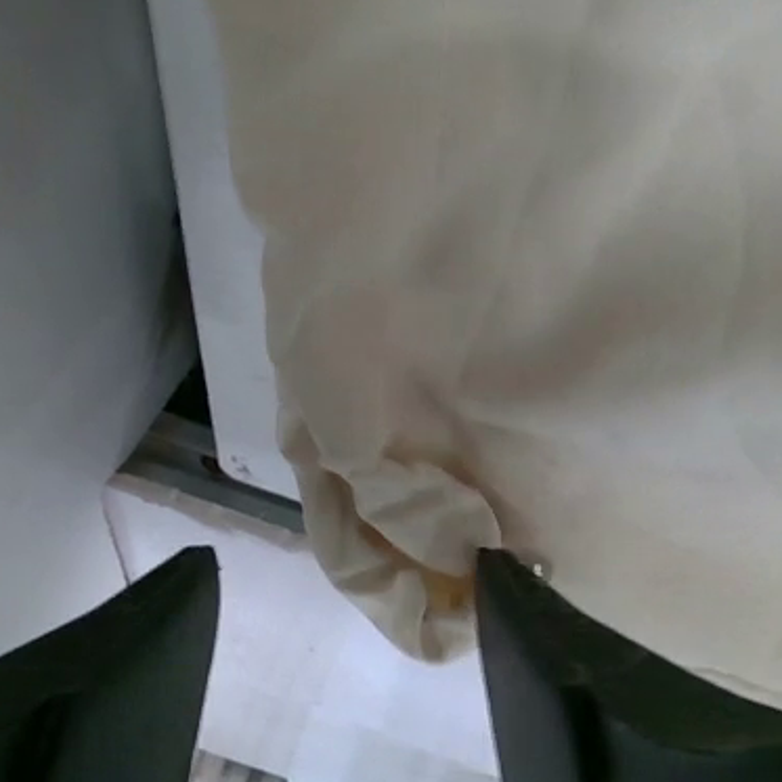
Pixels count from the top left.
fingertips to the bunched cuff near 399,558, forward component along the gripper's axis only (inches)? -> About 0.6in.
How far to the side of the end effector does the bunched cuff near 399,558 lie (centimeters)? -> Right: 1.2cm.
